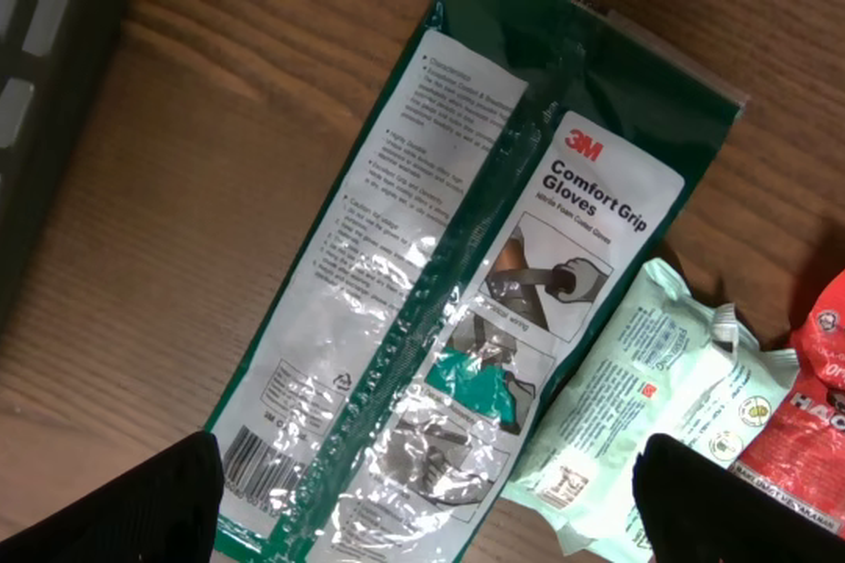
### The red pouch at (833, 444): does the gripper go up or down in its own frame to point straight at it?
down

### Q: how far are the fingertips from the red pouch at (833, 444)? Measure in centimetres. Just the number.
20.4

